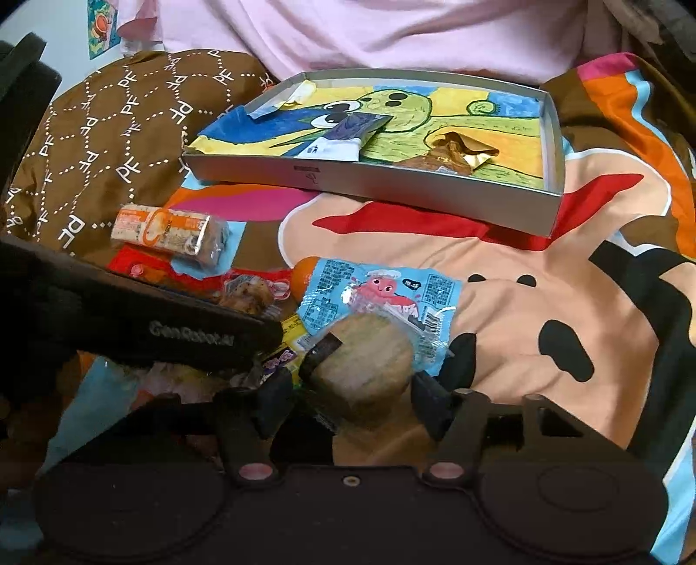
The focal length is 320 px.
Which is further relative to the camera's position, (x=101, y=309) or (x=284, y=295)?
(x=284, y=295)

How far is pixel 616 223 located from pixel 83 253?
1.445 ft

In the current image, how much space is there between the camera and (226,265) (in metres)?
0.235

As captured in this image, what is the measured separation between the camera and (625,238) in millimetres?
142

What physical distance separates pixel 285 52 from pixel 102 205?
14.65 inches

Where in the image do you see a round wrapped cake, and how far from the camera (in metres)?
(363, 361), 0.137 metres

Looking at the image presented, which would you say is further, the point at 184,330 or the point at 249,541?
the point at 184,330

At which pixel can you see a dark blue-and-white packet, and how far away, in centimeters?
(344, 139), 22.9 centimeters

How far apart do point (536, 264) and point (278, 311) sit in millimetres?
181

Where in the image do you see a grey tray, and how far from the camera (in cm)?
(392, 191), 21.8 cm

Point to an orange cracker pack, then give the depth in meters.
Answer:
[170,233], 0.220 meters

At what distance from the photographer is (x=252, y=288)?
0.199 metres

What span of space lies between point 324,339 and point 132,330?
0.088m

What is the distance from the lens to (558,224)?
0.212m

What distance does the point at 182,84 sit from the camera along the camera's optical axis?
0.319 meters

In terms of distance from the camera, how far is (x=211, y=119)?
346mm

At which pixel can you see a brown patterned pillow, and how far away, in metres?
[109,131], 0.300 metres

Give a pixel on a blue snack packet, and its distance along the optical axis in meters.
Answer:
(379, 291), 0.189 meters

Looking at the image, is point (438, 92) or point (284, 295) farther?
point (438, 92)

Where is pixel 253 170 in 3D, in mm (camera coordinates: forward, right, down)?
(259, -86, -113)

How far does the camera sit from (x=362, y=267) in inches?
8.02

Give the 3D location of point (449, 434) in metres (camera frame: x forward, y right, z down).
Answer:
(0.070, 0.023, 0.032)

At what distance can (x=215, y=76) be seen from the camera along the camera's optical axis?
34.9 cm
